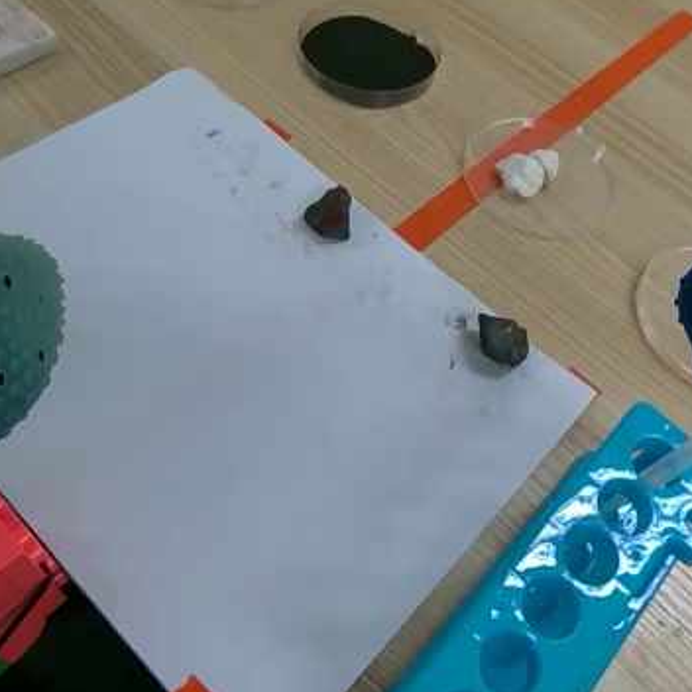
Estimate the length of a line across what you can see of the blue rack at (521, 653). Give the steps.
Physical size ≈ 4.5 cm
Opposite edges: (500, 560), (614, 654)
Apparent size = √((614 − 500)² + (654 − 560)²) = 148 px
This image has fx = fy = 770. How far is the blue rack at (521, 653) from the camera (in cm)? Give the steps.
Depth = focal length × physical size ÷ apparent size = 770 × 4.5 ÷ 148 = 23.4 cm
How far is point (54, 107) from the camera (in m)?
0.418
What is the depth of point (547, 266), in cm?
41.2
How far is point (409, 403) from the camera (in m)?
0.351
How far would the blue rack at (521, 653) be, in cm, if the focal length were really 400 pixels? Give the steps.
Depth = focal length × physical size ÷ apparent size = 400 × 4.5 ÷ 148 = 12.2 cm
